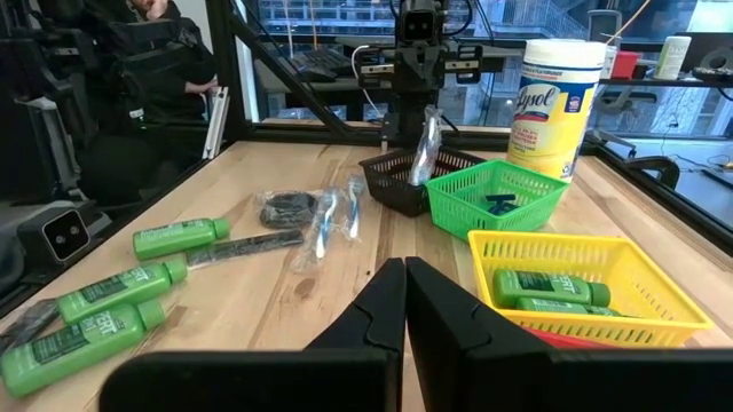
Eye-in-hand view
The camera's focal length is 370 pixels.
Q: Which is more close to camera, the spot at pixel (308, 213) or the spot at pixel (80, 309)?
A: The spot at pixel (80, 309).
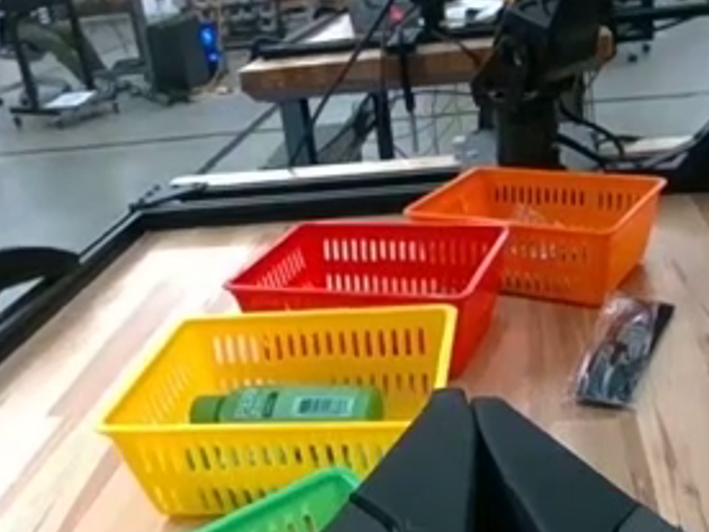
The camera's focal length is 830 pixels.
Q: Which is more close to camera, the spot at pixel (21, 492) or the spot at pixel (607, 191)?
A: The spot at pixel (21, 492).
